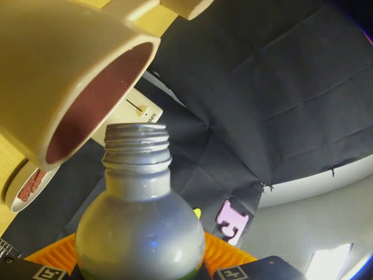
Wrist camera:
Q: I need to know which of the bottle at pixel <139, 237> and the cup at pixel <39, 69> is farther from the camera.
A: The bottle
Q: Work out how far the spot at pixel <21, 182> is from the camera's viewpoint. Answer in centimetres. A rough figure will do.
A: 21 centimetres
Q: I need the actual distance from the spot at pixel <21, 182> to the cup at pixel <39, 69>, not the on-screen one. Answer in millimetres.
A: 322 millimetres
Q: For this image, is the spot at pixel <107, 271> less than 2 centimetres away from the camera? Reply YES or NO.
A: NO
